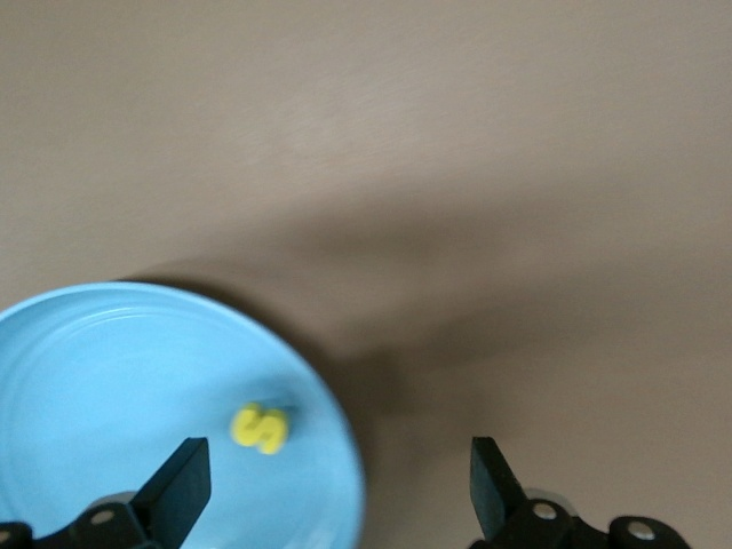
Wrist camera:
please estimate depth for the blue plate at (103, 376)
~21 cm
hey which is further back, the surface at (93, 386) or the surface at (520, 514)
the surface at (93, 386)
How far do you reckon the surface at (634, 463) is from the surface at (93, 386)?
~27 cm
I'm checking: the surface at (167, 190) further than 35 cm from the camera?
nope
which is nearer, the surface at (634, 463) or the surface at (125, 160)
the surface at (125, 160)
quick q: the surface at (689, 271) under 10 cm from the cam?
nope
